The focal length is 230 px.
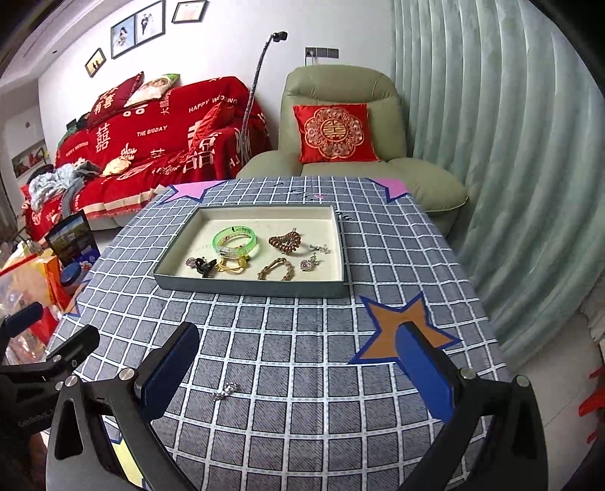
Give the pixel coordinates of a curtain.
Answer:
(511, 151)

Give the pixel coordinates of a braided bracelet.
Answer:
[277,270]

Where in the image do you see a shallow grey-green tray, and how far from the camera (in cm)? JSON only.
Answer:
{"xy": [250, 289], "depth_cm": 31.7}

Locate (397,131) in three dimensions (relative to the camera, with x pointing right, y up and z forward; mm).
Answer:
(605, 757, 1147)

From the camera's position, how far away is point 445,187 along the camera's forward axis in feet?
2.56

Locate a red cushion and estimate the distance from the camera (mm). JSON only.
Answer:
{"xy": [333, 132], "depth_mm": 1053}

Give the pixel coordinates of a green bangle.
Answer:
[235,240]

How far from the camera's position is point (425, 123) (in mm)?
1038

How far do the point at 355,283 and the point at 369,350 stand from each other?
0.370ft

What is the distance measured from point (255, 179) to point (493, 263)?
2.945 ft

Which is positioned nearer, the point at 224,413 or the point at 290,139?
the point at 224,413

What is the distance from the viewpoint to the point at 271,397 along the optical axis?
21.8 cm

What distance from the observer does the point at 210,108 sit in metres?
1.34

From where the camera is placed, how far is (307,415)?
0.20 m

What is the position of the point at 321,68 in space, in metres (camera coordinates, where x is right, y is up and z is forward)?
(0.156, 1.167, 1.073)

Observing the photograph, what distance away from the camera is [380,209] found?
514mm

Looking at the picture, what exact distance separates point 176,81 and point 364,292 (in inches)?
85.08

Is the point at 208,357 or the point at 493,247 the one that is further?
the point at 493,247

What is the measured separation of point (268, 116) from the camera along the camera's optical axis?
1558 millimetres

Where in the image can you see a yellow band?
[233,265]

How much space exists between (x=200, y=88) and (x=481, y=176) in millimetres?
1810

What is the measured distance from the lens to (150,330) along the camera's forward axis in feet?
0.91

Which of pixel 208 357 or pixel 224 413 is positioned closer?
pixel 224 413
